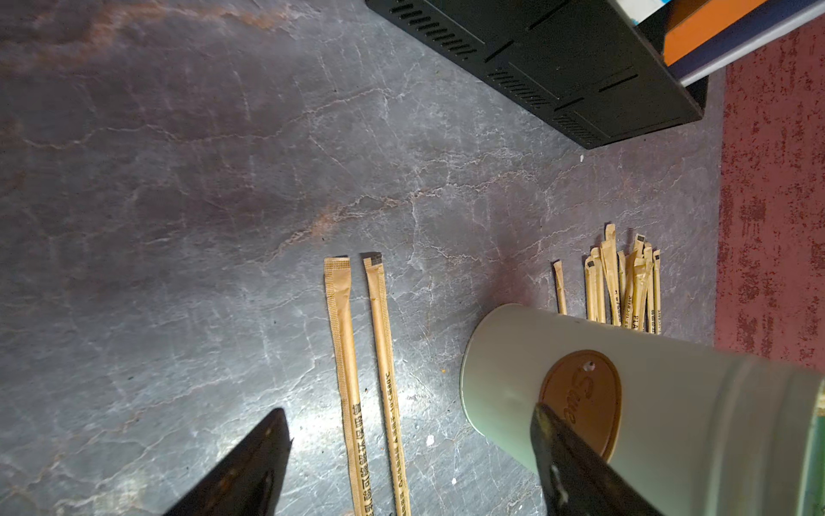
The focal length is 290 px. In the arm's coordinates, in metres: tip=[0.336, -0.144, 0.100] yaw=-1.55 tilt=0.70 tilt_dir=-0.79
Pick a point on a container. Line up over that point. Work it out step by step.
Container: at (692, 415)
Spot straight below the gripper: (332, 347)
Error right in the picture ~ 0.113 m
Error up in the picture ~ -0.012 m
Picture right, in the arm's axes = (cos(yaw), sin(yaw)) = (cos(-1.55), sin(-1.55)) = (0.021, -1.000)
Picture up, in the arm's axes = (-sin(yaw), cos(yaw)) = (1.000, 0.021)
Move = error right * picture right + error up * picture up = 0.113 * (0.021, -1.000) + (-0.012) * (1.000, 0.021) = (-0.010, -0.113) m
Target = tip + move = (0.336, -0.144) + (-0.010, -0.113) = (0.326, -0.257) m
Length of the move = sqrt((-0.010)**2 + (-0.113)**2) = 0.113 m
Lined up before moving (within 0.02 m)? 0.113 >= 0.02, so no
